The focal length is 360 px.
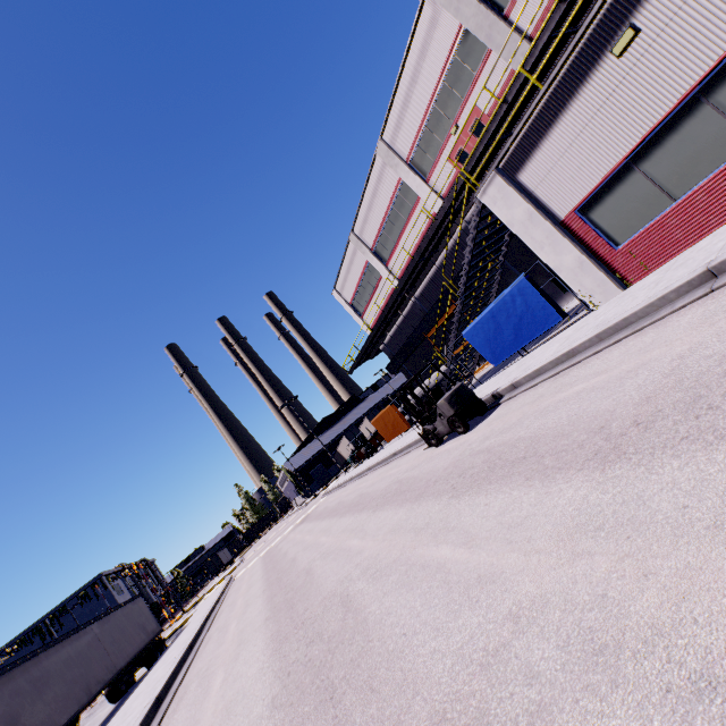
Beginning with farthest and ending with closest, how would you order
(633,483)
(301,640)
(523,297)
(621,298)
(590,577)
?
(523,297) > (621,298) > (301,640) > (633,483) > (590,577)

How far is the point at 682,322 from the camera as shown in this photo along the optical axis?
209 inches

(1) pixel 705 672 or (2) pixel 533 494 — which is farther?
(2) pixel 533 494

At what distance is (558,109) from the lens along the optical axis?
8797 millimetres

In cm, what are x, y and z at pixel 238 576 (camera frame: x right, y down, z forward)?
(-1046, 1800, 3056)

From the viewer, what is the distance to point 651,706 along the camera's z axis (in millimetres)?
1637

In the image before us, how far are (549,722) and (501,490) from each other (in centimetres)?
320

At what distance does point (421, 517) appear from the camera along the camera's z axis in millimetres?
6633

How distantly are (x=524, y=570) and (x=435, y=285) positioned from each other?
971 inches

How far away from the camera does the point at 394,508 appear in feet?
29.3

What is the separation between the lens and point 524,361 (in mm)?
11852

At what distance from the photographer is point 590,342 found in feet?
25.3

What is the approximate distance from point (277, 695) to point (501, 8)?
2276cm

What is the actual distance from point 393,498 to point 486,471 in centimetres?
459

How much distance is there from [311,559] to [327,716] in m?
8.59

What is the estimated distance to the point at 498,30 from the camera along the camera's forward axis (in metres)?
15.3

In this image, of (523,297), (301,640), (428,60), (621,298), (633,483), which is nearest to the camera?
(633,483)

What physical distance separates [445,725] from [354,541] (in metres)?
7.07

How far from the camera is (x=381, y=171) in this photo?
2431 centimetres

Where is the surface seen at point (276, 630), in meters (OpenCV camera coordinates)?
(-1.78, 5.48, 7.44)

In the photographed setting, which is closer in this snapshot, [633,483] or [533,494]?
[633,483]

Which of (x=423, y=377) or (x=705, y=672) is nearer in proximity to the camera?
(x=705, y=672)

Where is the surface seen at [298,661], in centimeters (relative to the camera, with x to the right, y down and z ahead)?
(-90, 421, 512)
